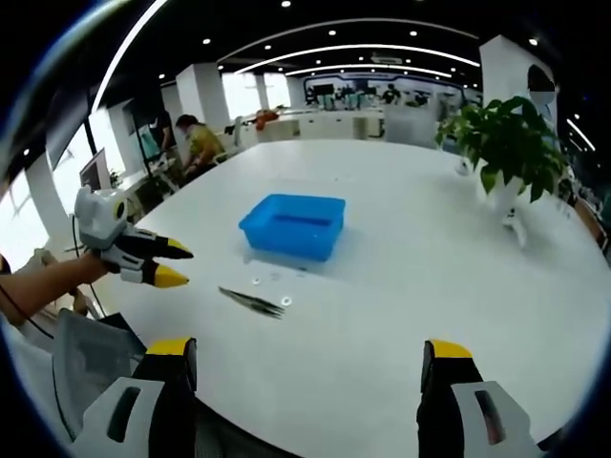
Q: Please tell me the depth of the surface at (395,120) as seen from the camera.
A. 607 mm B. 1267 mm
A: B.
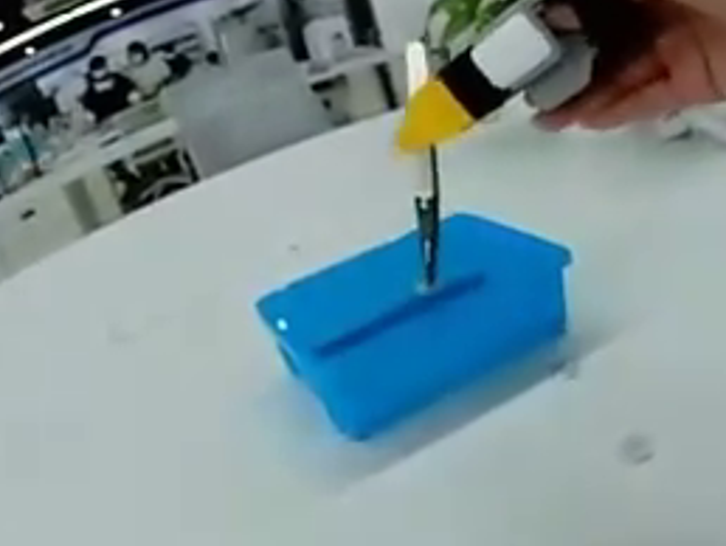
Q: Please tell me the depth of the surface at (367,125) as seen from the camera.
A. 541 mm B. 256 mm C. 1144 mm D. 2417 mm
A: C.
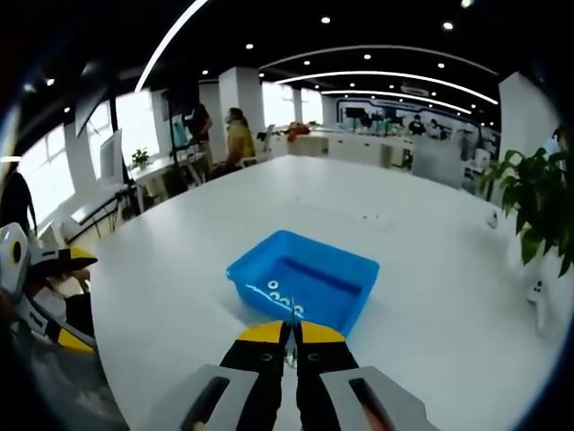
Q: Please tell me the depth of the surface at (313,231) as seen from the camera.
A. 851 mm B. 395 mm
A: B.
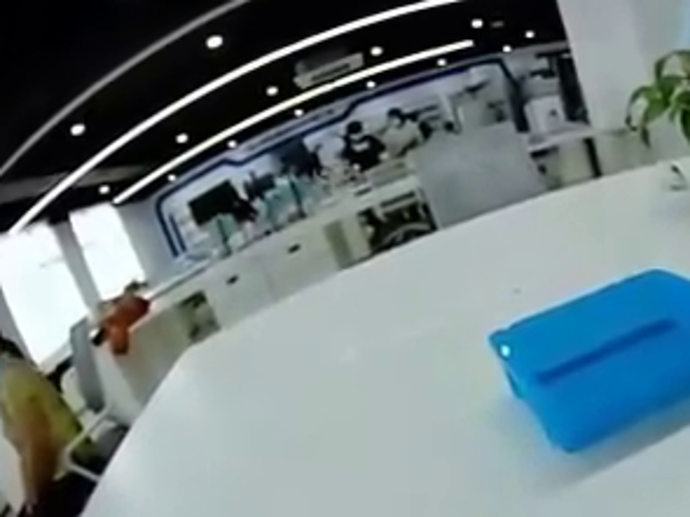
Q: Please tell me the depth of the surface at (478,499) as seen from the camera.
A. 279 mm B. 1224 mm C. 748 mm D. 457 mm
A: A.
